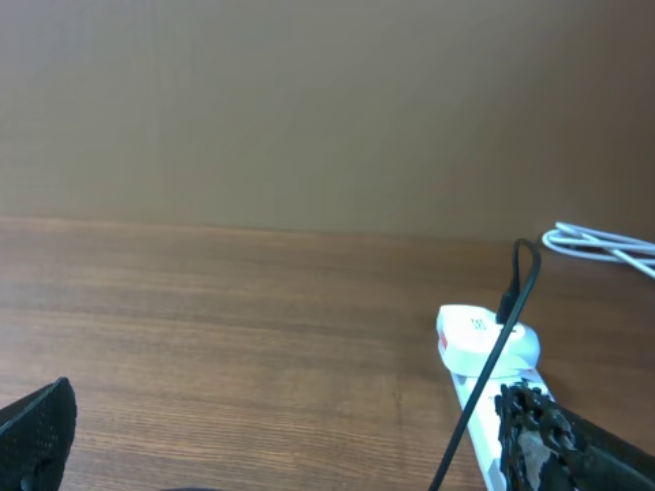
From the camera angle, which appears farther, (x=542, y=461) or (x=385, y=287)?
(x=385, y=287)

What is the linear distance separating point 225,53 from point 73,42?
0.647 ft

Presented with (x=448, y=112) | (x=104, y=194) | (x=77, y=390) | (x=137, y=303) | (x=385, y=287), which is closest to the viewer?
(x=77, y=390)

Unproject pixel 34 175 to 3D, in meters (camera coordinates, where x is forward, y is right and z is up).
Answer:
(0.607, -0.427, 0.103)

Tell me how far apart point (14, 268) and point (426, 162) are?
53.4 centimetres

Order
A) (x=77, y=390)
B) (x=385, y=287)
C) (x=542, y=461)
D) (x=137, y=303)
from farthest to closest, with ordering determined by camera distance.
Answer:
(x=385, y=287) > (x=137, y=303) > (x=77, y=390) > (x=542, y=461)

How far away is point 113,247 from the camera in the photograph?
0.558 meters

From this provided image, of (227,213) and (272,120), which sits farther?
(227,213)

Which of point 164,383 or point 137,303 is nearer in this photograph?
point 164,383

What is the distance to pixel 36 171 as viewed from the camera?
0.604 meters

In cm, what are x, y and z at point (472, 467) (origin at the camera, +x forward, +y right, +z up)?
(30.6, 9.7, -15.0)

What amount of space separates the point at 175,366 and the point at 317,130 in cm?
35.3

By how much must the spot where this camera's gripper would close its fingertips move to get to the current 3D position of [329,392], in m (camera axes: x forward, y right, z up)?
(0.263, 0.010, -0.084)

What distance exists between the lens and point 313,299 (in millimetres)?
482

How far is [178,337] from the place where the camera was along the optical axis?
1.331ft

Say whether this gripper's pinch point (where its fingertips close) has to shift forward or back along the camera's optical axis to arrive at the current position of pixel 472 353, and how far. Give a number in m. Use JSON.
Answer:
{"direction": "forward", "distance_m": 0.244}

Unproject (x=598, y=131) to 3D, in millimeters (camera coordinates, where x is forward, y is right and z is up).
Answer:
(590, 343, 145)

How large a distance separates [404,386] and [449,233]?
32.9cm

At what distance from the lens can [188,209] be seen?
630 millimetres

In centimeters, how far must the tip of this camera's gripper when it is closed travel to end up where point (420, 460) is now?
25.0

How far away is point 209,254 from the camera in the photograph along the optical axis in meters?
0.559

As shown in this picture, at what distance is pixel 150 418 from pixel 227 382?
65 millimetres

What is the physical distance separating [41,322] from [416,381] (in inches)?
14.07

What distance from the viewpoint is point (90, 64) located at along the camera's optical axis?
543 mm

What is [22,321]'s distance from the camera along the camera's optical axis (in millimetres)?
409

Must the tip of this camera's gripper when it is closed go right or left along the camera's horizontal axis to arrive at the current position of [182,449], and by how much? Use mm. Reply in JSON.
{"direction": "left", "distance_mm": 91}

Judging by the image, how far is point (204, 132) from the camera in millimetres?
583
